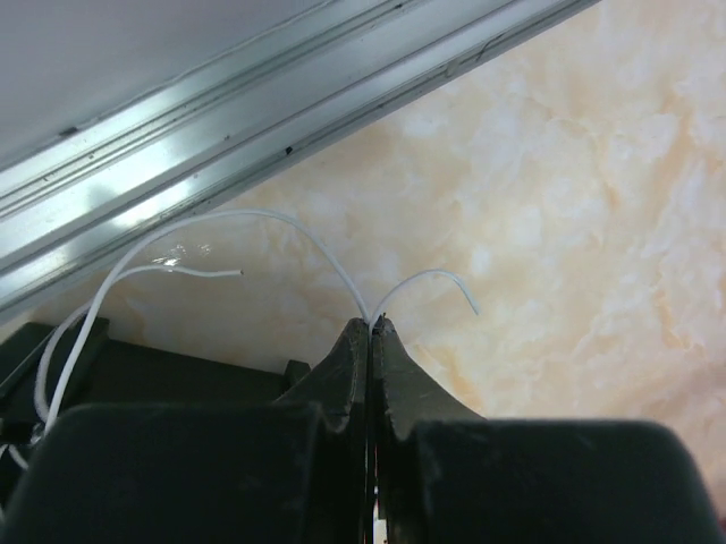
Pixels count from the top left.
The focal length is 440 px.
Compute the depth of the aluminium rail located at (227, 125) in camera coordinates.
0.201 m
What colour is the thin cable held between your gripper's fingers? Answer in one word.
White
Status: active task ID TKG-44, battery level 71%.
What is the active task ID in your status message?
The active task ID is TKG-44.
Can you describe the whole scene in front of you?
My dark gripper fingers are closed around a thin white cable, whose free end curls over a glossy cream and orange marbled surface. A silver metal rail runs diagonally across the upper left. At the lower left there is a black object with more white cable looping near it.
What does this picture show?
A dark gripper is holding a thin white cable above a marbled cream and orange surface, beside a silver metal rail.
